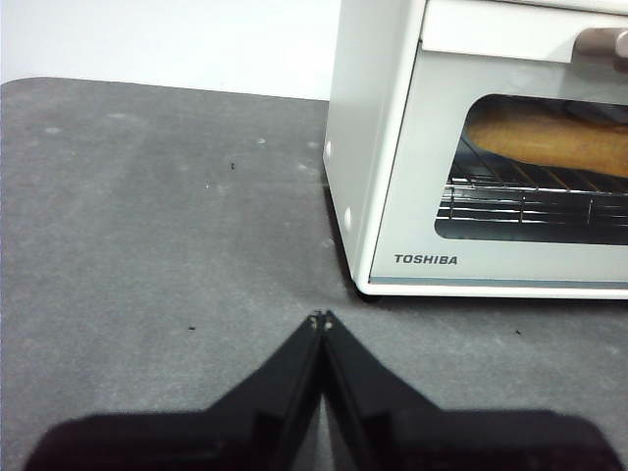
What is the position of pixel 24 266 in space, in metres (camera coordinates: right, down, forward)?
(-0.201, 0.021, 0.303)

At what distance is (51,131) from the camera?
49.1 cm

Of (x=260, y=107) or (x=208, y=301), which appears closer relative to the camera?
(x=208, y=301)

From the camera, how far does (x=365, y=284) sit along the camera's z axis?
0.280 m

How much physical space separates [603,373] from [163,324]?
27.5cm

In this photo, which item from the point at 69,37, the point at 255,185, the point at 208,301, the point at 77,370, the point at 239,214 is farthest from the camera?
the point at 69,37

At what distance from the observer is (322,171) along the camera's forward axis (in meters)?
0.482

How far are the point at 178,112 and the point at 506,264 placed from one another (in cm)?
47.0

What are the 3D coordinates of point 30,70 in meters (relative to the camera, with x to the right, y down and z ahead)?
(-0.422, -0.241, 0.648)

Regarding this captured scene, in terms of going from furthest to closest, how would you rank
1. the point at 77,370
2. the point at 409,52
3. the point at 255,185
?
the point at 255,185
the point at 77,370
the point at 409,52

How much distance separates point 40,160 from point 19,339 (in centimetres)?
24.4

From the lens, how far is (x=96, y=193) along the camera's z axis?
0.392m

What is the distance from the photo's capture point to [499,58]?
212 millimetres

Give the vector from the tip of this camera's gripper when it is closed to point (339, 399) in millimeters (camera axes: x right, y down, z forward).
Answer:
(3, 4, -30)

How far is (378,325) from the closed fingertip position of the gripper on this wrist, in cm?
17.6

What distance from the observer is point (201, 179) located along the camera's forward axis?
1.434 feet

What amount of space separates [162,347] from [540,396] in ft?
0.722

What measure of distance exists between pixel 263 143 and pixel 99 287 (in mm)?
286

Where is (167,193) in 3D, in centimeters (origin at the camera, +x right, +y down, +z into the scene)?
(-14.0, -3.8, 40.5)

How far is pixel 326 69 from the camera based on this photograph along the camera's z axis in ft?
2.249

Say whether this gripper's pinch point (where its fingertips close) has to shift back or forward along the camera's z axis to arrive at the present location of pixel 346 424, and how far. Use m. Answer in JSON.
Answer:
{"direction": "back", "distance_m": 0.038}

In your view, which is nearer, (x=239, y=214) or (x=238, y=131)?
(x=239, y=214)

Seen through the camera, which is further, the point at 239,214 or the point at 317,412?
the point at 239,214

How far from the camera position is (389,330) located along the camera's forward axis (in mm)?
291

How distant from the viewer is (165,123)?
55.0 centimetres

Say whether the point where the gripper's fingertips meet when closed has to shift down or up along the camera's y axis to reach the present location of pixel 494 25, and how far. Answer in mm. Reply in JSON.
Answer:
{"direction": "up", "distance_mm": 124}

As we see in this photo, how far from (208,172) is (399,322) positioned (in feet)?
0.844
